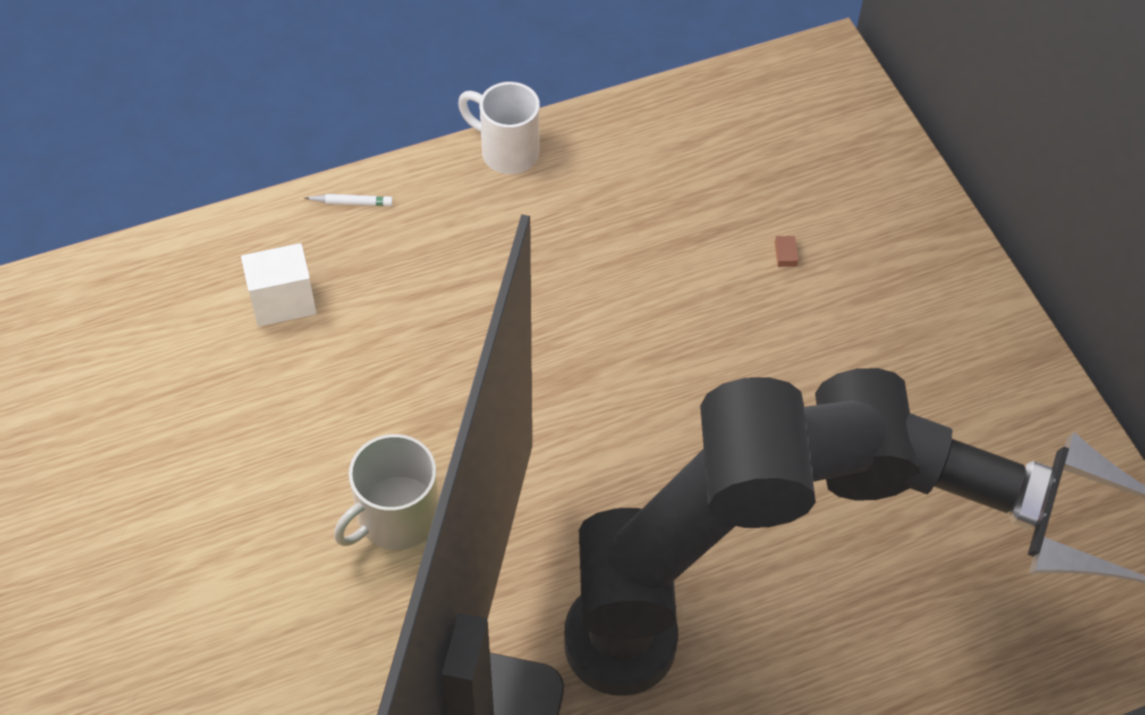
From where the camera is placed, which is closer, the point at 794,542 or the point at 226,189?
the point at 794,542

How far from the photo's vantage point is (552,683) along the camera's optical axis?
1642 mm

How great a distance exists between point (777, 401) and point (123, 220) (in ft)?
6.444

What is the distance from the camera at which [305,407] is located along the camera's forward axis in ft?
5.971

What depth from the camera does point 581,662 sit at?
64.07 inches

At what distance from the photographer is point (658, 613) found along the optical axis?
1.506 m

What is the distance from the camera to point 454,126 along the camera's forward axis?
315.9 centimetres

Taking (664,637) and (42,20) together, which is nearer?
(664,637)

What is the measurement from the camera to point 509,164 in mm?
1984

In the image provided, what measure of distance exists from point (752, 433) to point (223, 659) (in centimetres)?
63.7

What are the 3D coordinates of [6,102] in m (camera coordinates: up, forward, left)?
(0.480, 3.174, 1.064)

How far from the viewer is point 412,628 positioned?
1.189 metres

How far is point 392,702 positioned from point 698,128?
105.9 centimetres

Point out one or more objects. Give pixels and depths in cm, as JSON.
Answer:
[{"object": "block", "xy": [786, 251], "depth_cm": 192.9}, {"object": "mug", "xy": [506, 126], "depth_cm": 192.8}]

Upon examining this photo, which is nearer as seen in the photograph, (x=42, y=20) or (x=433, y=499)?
(x=433, y=499)

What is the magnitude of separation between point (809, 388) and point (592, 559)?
1.408ft

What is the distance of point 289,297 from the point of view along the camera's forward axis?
1.846 m

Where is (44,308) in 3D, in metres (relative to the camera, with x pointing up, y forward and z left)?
(0.054, 1.884, 0.590)
